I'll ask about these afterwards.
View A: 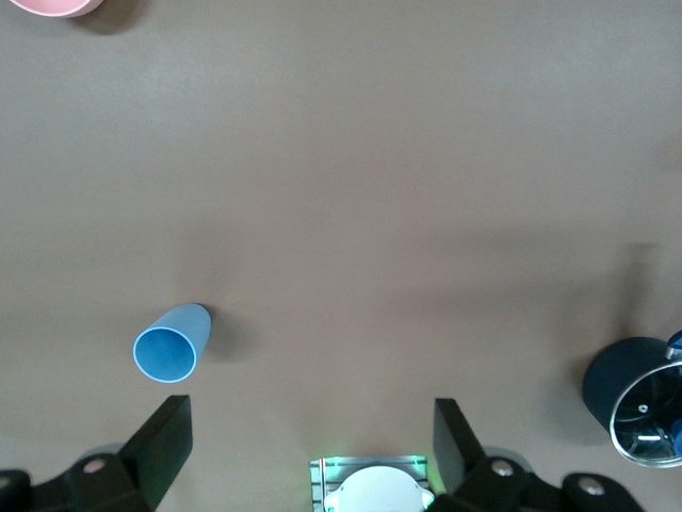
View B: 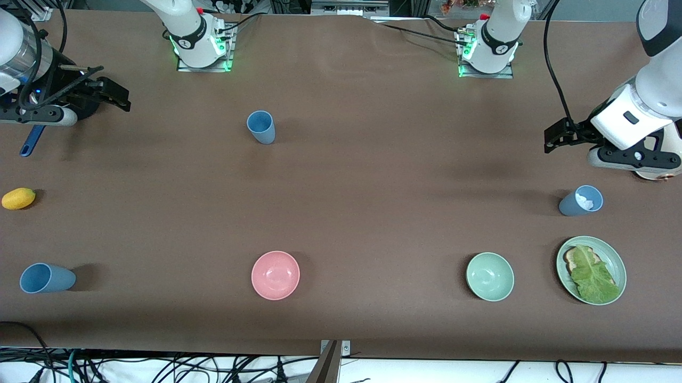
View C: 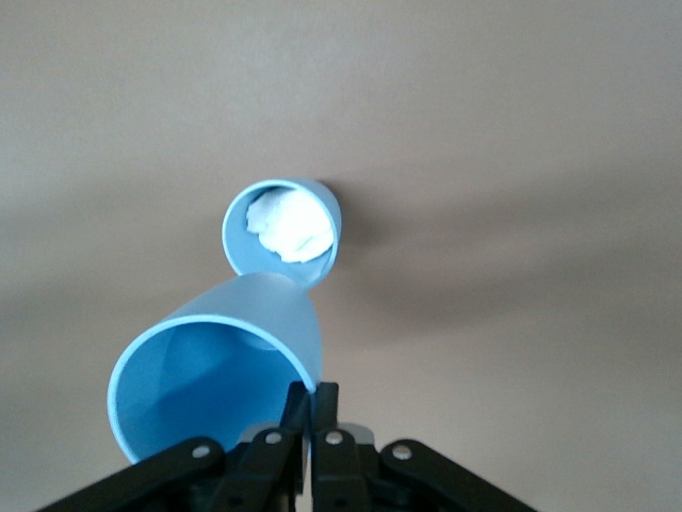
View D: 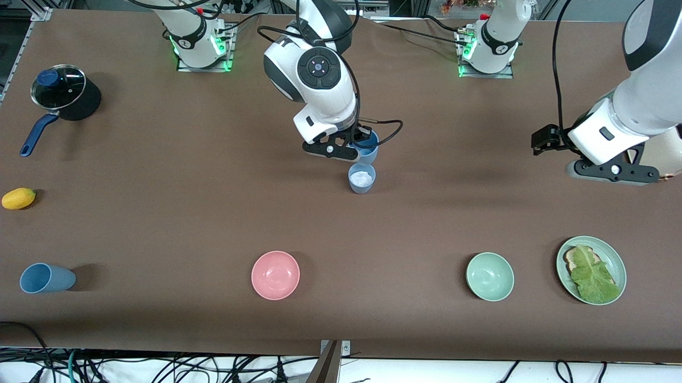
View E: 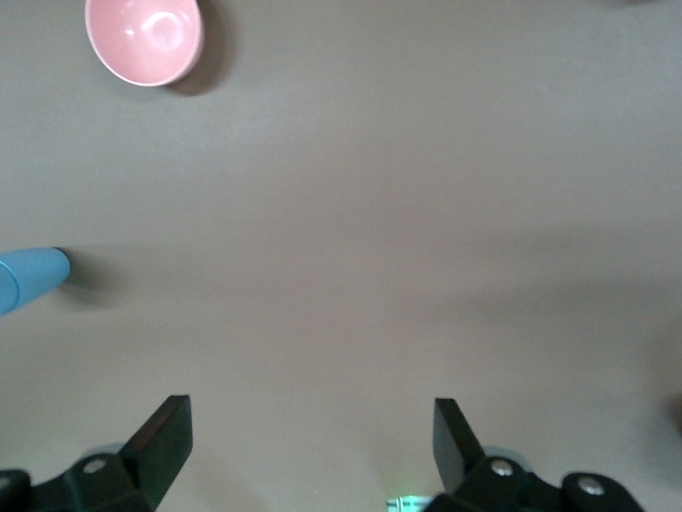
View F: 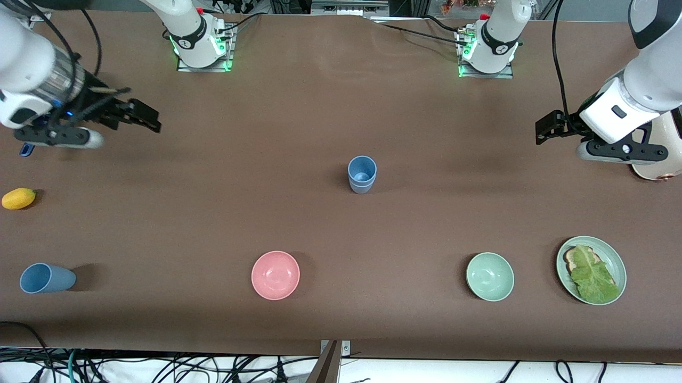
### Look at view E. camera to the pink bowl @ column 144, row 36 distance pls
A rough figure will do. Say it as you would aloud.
Fifty-one centimetres

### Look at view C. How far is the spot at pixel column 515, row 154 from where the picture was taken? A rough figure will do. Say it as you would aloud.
Thirty-four centimetres

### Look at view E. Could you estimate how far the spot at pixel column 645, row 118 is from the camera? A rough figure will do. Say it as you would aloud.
Fifty centimetres

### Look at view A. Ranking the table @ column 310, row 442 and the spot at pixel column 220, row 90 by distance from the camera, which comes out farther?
The table @ column 310, row 442

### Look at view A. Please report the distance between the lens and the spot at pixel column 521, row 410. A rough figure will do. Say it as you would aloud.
Sixty-five centimetres

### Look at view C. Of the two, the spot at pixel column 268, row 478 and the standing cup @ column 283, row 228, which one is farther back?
The standing cup @ column 283, row 228

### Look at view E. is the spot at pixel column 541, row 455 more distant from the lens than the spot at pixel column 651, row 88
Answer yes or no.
Yes

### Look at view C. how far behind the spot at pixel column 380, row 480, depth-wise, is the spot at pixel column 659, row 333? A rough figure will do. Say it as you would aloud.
Twenty-six centimetres

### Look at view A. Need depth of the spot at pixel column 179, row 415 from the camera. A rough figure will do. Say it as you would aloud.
Fourteen centimetres

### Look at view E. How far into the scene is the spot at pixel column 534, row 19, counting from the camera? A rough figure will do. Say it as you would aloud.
Forty-eight centimetres

